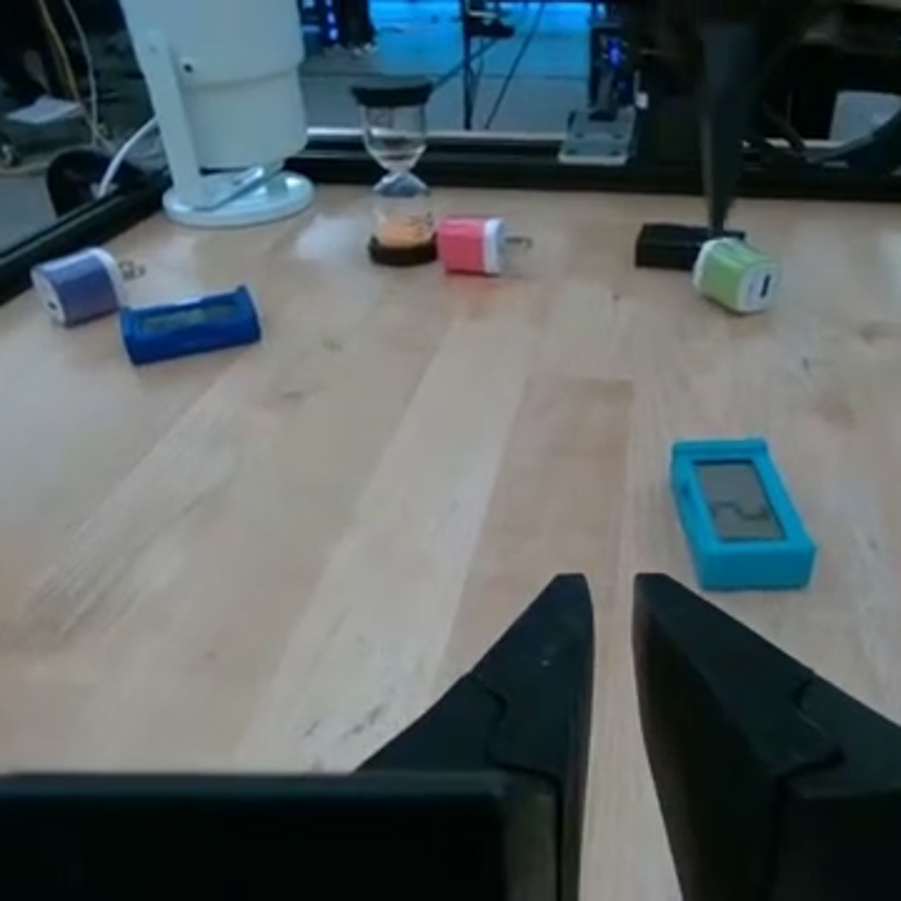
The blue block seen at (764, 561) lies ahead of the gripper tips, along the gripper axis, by 12.8 cm.
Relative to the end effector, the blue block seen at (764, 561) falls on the right.
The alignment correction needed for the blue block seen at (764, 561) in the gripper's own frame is 6.2 cm right and 6.0 cm down.
